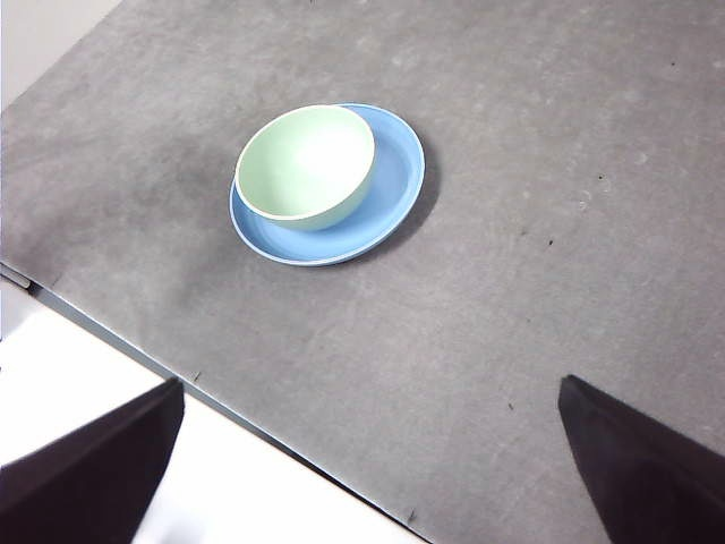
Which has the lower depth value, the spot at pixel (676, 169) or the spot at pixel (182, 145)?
The spot at pixel (676, 169)
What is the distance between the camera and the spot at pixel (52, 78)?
74.1 centimetres
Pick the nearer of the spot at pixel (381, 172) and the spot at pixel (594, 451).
The spot at pixel (594, 451)
